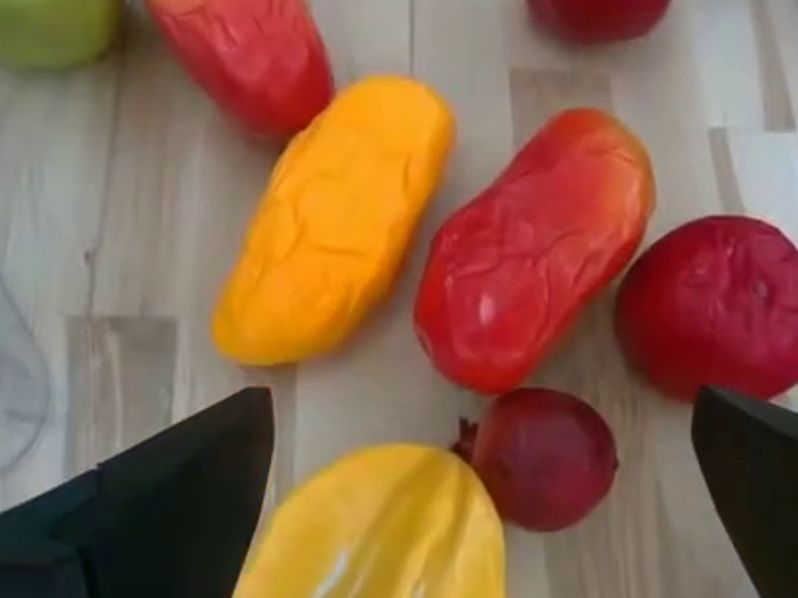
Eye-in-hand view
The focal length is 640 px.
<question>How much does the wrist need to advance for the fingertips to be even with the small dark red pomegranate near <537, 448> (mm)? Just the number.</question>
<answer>81</answer>
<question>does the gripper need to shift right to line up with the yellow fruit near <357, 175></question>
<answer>no</answer>
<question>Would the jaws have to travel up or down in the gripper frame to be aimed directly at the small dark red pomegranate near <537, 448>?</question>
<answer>down</answer>
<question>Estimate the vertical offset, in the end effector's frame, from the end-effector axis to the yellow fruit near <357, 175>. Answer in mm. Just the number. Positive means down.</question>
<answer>-23</answer>
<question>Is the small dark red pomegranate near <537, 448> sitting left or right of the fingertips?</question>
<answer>right</answer>
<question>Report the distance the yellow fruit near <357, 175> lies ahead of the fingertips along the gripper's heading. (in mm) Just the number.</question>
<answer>121</answer>
